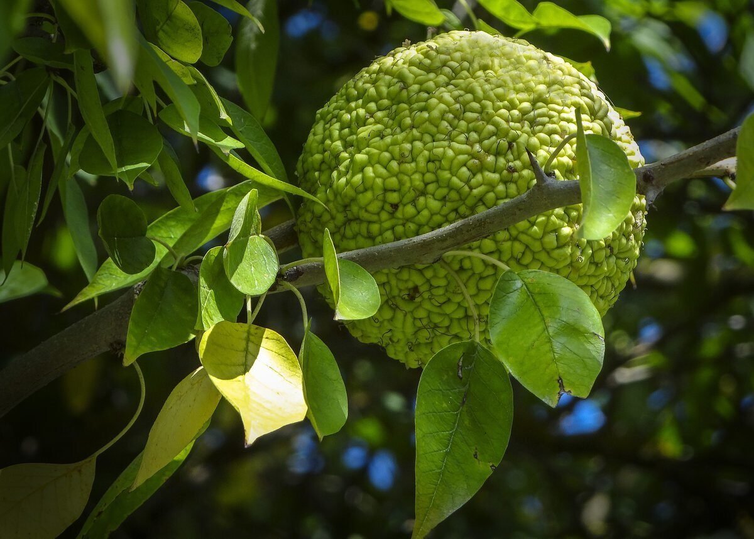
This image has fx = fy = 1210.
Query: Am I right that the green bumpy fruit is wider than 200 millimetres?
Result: Nope.
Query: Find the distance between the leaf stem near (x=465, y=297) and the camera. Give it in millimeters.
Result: 421
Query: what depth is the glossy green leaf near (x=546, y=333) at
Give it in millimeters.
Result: 376
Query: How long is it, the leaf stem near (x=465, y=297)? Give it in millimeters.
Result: 30
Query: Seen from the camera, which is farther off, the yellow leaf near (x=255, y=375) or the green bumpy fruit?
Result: green bumpy fruit
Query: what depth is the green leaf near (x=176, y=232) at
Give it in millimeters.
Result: 468
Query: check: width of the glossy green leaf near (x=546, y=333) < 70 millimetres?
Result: Yep.
